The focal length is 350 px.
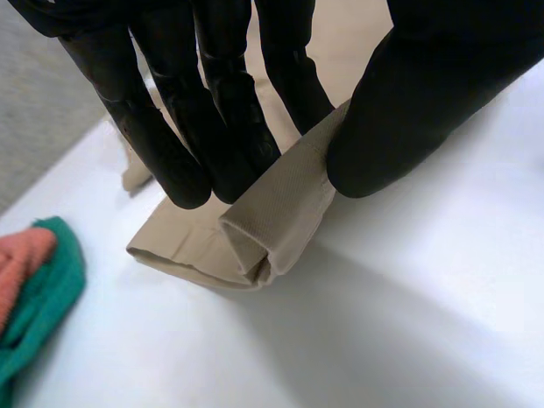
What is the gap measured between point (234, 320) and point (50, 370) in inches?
7.27

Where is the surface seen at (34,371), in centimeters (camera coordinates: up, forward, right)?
(-14.8, 29.9, -20.9)

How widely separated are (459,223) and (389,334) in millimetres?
77

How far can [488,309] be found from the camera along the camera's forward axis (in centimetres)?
17.0

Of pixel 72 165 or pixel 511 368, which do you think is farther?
pixel 72 165

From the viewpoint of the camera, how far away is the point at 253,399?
0.636 ft

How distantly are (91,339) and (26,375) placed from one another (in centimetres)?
7.5

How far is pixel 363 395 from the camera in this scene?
0.17 meters

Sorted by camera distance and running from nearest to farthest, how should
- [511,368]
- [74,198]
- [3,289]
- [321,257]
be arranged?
1. [511,368]
2. [321,257]
3. [3,289]
4. [74,198]

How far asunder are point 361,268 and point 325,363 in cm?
5.9

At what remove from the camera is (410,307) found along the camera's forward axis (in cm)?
18.5

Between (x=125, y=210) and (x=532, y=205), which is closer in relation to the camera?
(x=532, y=205)

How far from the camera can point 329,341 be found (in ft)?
0.64

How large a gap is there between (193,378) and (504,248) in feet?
0.66

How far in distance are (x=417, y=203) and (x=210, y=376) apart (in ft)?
0.57

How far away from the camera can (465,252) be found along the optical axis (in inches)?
7.48

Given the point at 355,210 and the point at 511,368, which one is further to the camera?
the point at 355,210

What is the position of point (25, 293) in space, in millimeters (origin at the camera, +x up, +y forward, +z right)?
(-91, 345, -250)

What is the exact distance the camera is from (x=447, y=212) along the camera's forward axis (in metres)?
0.21

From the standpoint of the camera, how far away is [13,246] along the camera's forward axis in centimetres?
38.7

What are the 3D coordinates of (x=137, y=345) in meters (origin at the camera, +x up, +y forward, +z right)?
(-0.108, 0.261, -0.103)

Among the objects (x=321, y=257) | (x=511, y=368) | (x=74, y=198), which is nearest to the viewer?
(x=511, y=368)

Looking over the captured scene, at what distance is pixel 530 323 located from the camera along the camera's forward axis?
160 mm
